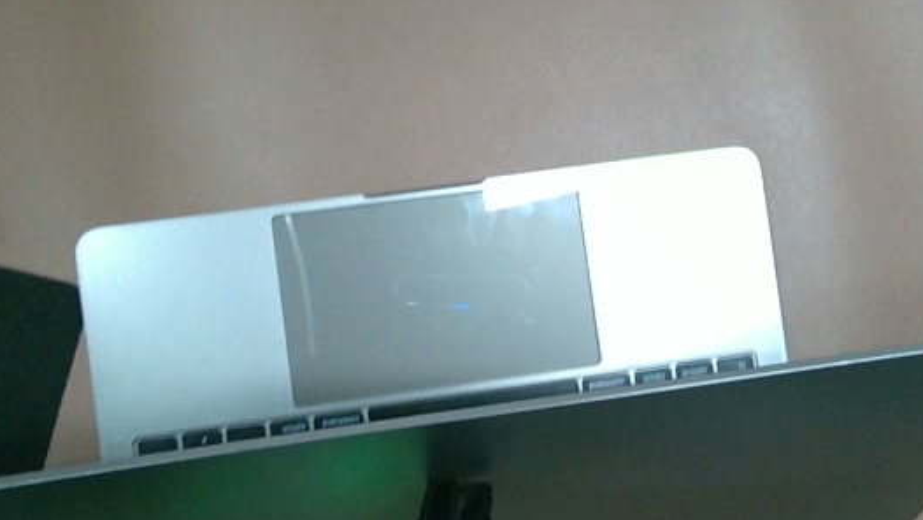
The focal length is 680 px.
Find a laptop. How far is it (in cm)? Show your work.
Pixel: (358, 311)
Endpoints: (89, 345), (773, 258)
Span in pixels = sqrt((773 - 89)^2 + (345 - 258)^2) = 690 px
Actual span: about 30.3 cm
Distance from the camera = focal length * actual span / span in pixels = 680 * 30.3 / 690 = 29.9 cm
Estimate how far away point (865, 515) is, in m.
0.20
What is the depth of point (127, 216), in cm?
30.0
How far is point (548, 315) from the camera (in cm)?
30.1
